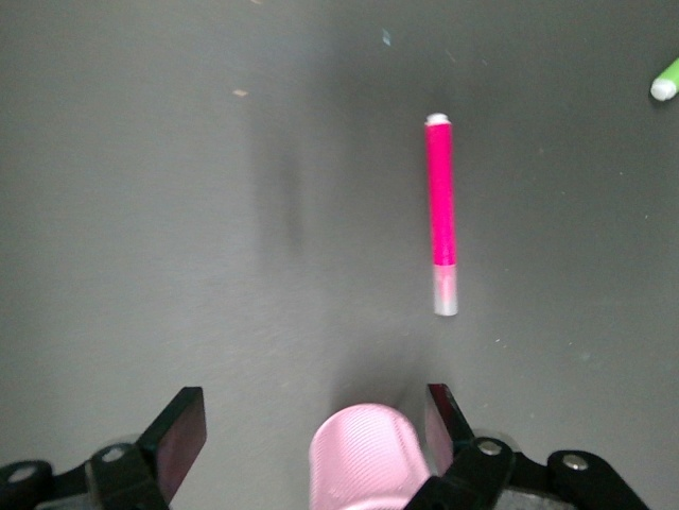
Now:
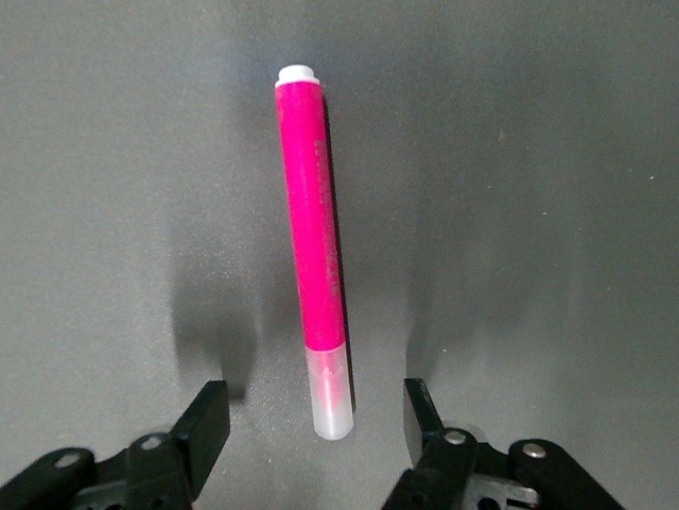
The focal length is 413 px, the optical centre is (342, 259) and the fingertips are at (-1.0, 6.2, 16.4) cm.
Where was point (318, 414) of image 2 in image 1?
[437, 302]
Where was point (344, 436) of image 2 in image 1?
[454, 313]
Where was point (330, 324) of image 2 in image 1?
[450, 250]
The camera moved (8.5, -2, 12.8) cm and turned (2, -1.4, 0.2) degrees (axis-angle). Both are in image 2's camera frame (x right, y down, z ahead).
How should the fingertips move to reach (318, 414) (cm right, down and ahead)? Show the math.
Same point in image 1: (437, 302)
Lens distortion: small
Corrected for the turn = (437, 302) rotated by (-2, 1.4, -0.2) degrees = (448, 317)
Parallax in x = 448 − 318 = 130 px
Pixels from centre = 448 − 342 = 106 px
Depth = (focal length × move right − pixels from centre × move ahead) / parallax = (413 × 8.5 − 106 × 12.8) / 130 = (3510.5 − 1356.8) / 130 = 2153.7 / 130 = 16.6 cm
Right of the camera = (x − centre x) × depth / focal length = (318 − 342) × 16.6 / 413 = -1.0 cm
Down from the camera = (y − centre y) × depth / focal length = (414 − 259) × 16.6 / 413 = 6.2 cm
From the fingertips = (right, down, depth) − fingertips = (-1.0, 6.2, 16.6) − (-1.0, 6.2, 16.4) = (0.0, 0.0, 0.2) cm
Would the fingertips close on that exact spot? yes
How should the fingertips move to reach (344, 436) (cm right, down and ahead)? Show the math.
Same point in image 1: (454, 313)
Lens distortion: small
Corrected for the turn = (454, 313) rotated by (-2, 1.4, -0.2) degrees = (466, 328)
Parallax in x = 466 − 344 = 122 px
Pixels from centre = 466 − 342 = 124 px
Depth = (focal length × move right − pixels from centre × move ahead) / parallax = (413 × 8.5 − 124 × 12.8) / 122 = (3510.5 − 1587.2) / 122 = 1923.3 / 122 = 15.8 cm
Right of the camera = (x − centre x) × depth / focal length = (344 − 342) × 15.8 / 413 = 0.1 cm
Down from the camera = (y − centre y) × depth / focal length = (436 − 259) × 15.8 / 413 = 6.8 cm
From the fingertips = (right, down, depth) − fingertips = (0.1, 6.8, 15.8) − (-1.0, 6.2, 16.4) = (1.1, 0.6, -0.6) cm
Would the fingertips close on that exact spot? yes
